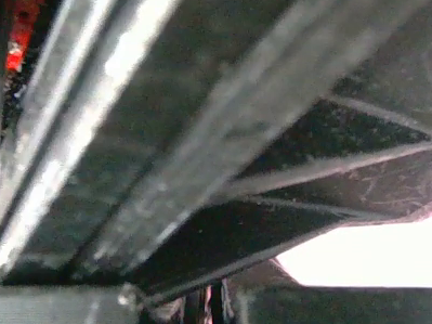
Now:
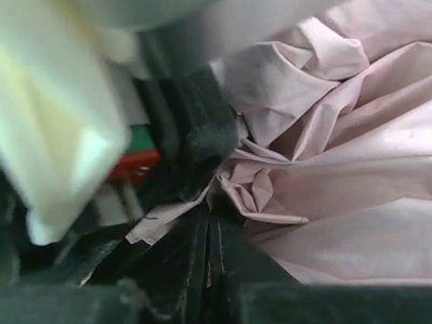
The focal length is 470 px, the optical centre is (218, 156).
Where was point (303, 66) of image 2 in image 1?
out of view
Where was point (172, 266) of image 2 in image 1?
on the gripper
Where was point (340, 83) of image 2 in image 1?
out of view
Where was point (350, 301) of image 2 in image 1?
on the gripper
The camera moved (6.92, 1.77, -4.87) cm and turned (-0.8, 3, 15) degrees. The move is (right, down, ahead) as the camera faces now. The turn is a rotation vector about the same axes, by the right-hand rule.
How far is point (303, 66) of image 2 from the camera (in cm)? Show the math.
Same point in image 1: out of view, so can't triangulate
Depth ≈ 14.4 cm
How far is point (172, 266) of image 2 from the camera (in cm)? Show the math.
Same point in image 1: it moves with the camera, so can't triangulate
Depth ≈ 9.1 cm
